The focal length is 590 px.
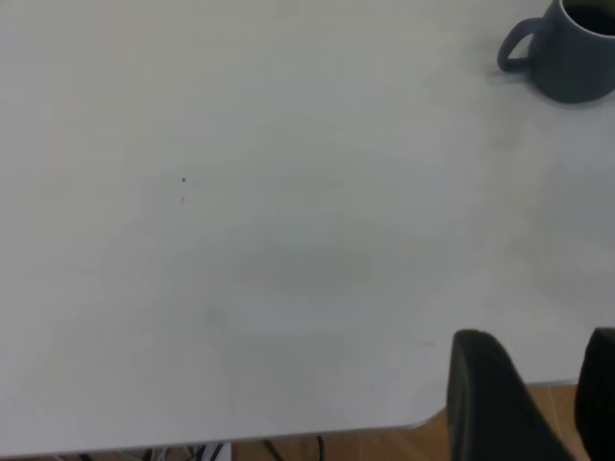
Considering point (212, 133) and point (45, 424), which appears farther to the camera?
point (212, 133)

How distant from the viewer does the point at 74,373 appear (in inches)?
18.60

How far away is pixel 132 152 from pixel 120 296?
14.4cm

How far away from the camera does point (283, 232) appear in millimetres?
519

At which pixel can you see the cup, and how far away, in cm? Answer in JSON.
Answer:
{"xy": [571, 58], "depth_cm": 51.6}

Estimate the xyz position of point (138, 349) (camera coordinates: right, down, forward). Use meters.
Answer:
(-0.142, 0.091, 0.479)

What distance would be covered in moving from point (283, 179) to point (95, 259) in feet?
0.59

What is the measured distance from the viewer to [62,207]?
0.54m

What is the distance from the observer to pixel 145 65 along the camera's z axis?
60.2 cm

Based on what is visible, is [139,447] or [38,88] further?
[38,88]

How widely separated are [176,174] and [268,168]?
0.281 ft

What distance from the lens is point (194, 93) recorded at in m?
0.58

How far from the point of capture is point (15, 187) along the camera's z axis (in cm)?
54.5

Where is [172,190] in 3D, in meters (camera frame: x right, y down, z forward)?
(-0.130, -0.043, 0.540)

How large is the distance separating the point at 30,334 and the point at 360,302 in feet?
0.89

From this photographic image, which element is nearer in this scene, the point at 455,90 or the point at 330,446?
the point at 455,90

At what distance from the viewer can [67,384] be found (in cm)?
46.9

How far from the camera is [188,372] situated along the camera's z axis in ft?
1.54
